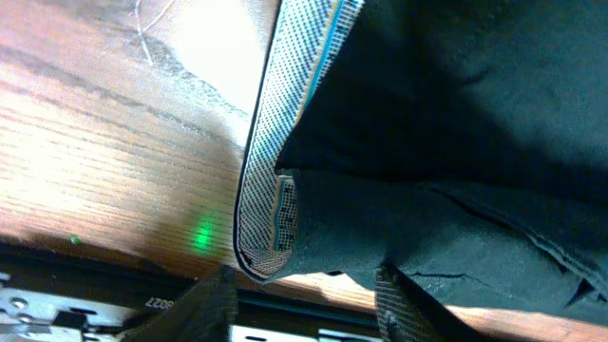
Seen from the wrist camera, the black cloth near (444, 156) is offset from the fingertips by 70 mm right.
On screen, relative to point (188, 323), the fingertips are higher.
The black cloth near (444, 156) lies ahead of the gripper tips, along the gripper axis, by 72 mm.
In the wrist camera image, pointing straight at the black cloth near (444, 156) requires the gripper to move up.
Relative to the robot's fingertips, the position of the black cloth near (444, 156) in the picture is higher.
